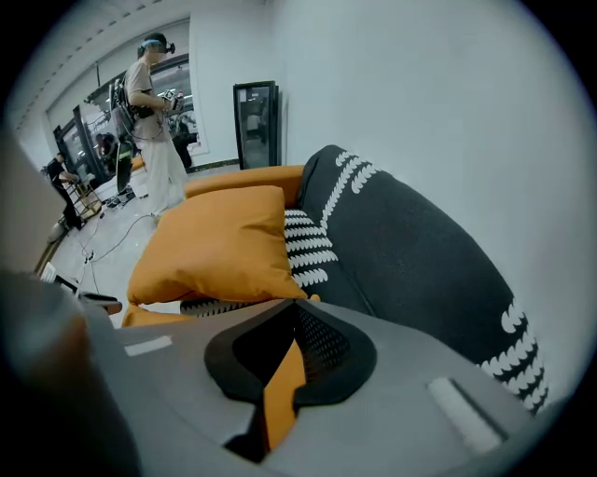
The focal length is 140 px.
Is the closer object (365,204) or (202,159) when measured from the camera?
(365,204)

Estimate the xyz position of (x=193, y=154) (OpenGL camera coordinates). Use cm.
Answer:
(-162.9, 126.3, -171.4)

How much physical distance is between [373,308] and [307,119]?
38.59 inches

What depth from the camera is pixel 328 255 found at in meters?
0.481

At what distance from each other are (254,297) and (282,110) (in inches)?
59.86

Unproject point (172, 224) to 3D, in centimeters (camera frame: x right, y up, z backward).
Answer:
(-35.4, 3.1, -31.7)

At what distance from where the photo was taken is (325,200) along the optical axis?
50.4cm

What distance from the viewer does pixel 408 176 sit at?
290 millimetres

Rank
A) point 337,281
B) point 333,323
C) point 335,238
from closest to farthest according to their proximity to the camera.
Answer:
point 333,323
point 337,281
point 335,238

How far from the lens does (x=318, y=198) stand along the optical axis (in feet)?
1.773

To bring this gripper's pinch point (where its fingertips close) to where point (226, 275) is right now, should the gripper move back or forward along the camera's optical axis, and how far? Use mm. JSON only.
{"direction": "forward", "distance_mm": 130}

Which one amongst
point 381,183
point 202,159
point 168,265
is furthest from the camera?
point 202,159

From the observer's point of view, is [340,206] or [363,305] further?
[340,206]

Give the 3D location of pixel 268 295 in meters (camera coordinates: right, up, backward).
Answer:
(-0.056, -0.113, -0.247)

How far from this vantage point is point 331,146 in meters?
0.511

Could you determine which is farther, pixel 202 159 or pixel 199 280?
pixel 202 159

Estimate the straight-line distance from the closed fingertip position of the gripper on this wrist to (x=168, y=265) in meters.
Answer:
0.286

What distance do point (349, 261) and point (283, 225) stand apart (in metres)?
0.231

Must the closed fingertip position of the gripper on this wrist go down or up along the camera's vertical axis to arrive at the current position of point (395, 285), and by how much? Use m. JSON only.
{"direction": "down", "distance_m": 0.065}

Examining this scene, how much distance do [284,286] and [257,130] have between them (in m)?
1.331

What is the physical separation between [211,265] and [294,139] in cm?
108.4

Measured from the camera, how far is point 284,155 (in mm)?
1244

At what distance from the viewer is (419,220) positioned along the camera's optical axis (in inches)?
9.53

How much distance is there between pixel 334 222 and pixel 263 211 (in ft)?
0.803

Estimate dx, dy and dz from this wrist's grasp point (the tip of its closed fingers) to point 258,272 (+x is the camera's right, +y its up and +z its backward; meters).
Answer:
(-0.065, -0.016, -0.141)

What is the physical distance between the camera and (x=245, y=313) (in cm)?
8.0

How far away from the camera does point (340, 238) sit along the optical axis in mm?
455
